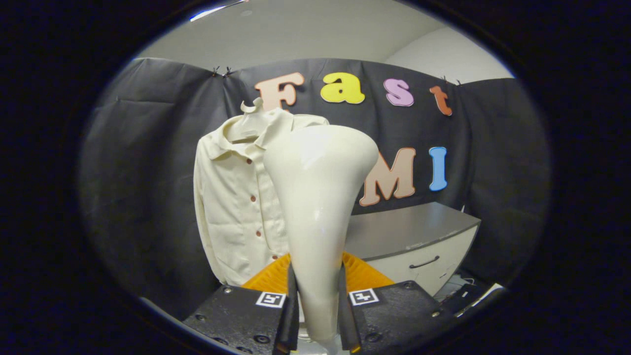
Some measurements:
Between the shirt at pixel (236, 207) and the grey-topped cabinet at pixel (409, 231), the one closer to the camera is the shirt.
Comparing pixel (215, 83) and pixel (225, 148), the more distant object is pixel (215, 83).
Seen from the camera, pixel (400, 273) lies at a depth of thirty-five centimetres.
